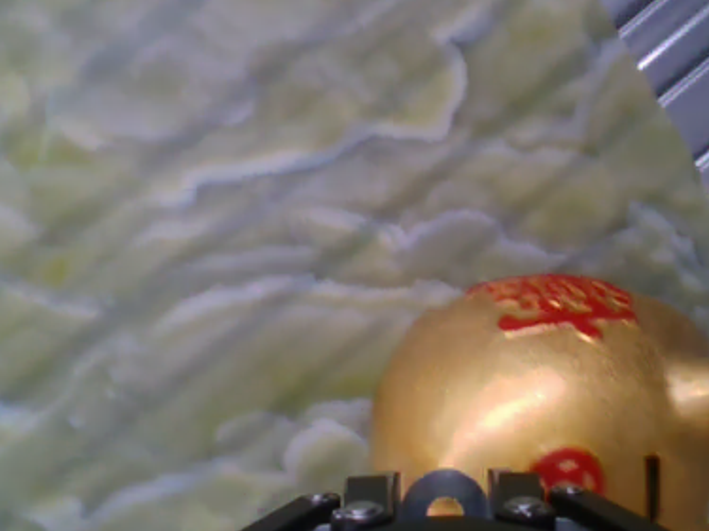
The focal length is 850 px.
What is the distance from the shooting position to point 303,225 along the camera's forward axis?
376 millimetres

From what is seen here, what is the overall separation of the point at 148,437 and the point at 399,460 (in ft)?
0.42

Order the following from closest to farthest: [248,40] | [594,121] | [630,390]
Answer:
[630,390]
[248,40]
[594,121]

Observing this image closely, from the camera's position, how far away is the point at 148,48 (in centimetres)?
34.5

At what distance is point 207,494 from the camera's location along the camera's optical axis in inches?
15.98

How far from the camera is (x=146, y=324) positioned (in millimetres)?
378

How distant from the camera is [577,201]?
39.5 centimetres

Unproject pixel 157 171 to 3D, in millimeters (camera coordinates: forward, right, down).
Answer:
(359, -79, -39)

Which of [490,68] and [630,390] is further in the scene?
[490,68]

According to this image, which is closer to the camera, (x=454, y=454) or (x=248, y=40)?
(x=454, y=454)

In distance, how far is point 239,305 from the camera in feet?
1.25

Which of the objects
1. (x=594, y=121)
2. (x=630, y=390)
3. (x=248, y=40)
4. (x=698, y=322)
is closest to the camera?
(x=630, y=390)

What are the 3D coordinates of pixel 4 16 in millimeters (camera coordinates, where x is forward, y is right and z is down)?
(334, -128, -92)

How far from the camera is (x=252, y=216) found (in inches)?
14.62

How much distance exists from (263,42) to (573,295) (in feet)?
0.53

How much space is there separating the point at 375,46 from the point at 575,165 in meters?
0.11

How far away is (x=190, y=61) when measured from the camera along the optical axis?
1.144 ft

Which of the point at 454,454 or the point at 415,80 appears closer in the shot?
the point at 454,454

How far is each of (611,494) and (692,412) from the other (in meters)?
0.04

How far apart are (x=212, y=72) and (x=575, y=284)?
17.0 centimetres

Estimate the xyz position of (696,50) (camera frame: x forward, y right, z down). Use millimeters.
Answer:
(387, 161, -102)

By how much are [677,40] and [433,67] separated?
0.12 m

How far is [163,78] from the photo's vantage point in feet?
1.15
